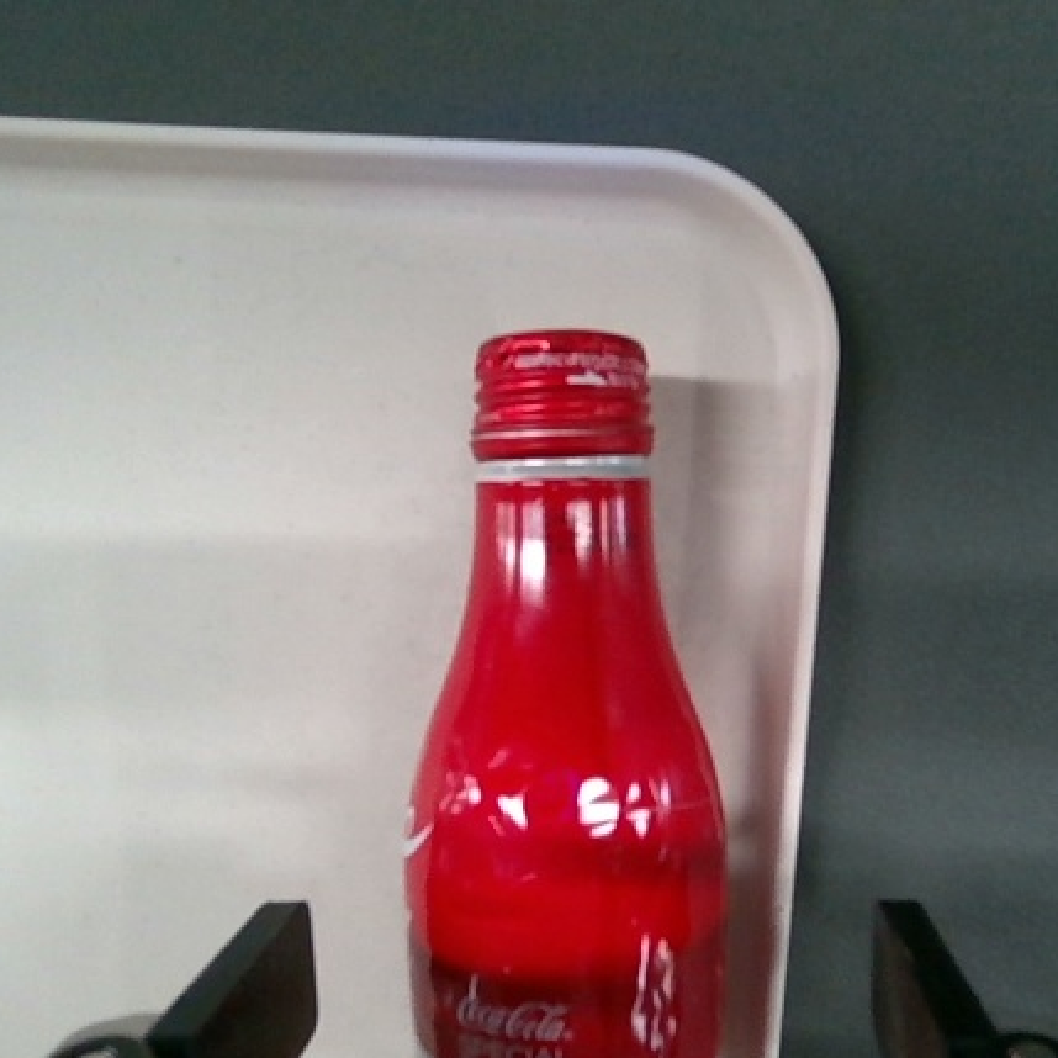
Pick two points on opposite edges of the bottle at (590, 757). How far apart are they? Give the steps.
Real size ≈ 4.5 cm
Opposite edges: (422, 757), (709, 757)
Apparent size = 709 − 422 = 287 px
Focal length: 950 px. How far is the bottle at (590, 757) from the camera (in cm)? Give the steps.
Depth = focal length × real size / apparent size = 950 × 4.5 / 287 = 14.9 cm
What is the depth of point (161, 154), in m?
0.173
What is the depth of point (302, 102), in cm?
17.4
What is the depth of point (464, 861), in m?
0.138
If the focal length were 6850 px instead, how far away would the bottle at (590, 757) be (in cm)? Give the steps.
Depth = focal length × real size / apparent size = 6850 × 4.5 / 287 = 107.4 cm
